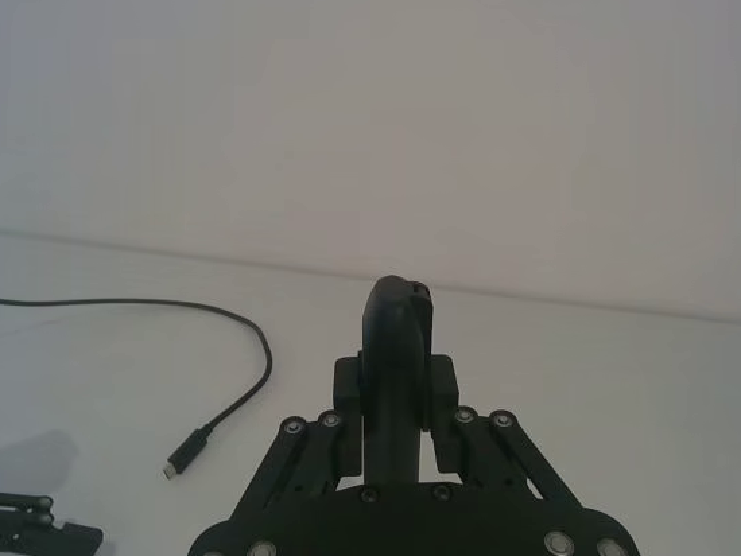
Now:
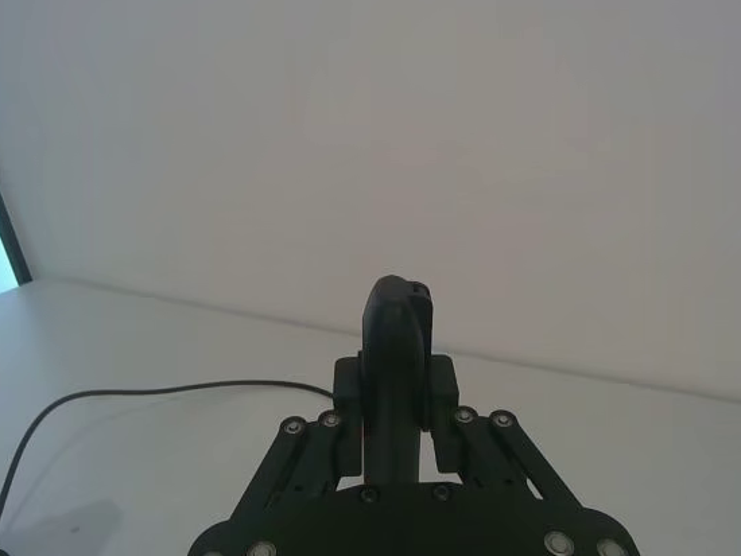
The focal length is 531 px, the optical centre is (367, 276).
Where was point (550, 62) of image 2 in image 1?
[442, 164]
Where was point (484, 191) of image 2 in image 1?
[389, 267]
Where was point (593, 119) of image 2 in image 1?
[477, 212]
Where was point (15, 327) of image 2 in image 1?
out of view
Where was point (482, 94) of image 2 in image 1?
[390, 185]
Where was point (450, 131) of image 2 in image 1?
[363, 213]
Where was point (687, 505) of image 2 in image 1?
hidden
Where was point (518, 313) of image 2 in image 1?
hidden
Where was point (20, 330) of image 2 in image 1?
out of view
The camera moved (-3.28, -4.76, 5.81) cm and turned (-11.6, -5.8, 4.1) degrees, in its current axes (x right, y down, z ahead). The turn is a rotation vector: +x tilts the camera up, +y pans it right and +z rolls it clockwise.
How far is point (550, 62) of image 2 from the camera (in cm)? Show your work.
Match in image 1: (442, 164)
Lens distortion: small
With the camera's turn undone = (442, 164) rotated by (11.6, 5.8, -4.1) degrees = (492, 34)
Shift in x = 492 - 550 = -58 px
Pixels from centre = 492 - 367 = 125 px
Depth = (focal length * move right - pixels from centre * move ahead) / shift = (531 * (-3.28) - 125 * 5.81) / (-58) = (-1741.68 - 726.25) / (-58) = -2467.93 / (-58) = 42.6 cm
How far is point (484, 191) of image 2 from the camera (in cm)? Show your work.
Match in image 1: (389, 267)
Lens distortion: small
With the camera's turn undone = (389, 267) rotated by (11.6, 5.8, -4.1) degrees = (440, 153)
Shift in x = 440 - 484 = -44 px
Pixels from centre = 440 - 367 = 73 px
Depth = (focal length * move right - pixels from centre * move ahead) / shift = (531 * (-3.28) - 73 * 5.81) / (-44) = (-1741.68 - 424.13) / (-44) = -2165.81 / (-44) = 49.2 cm
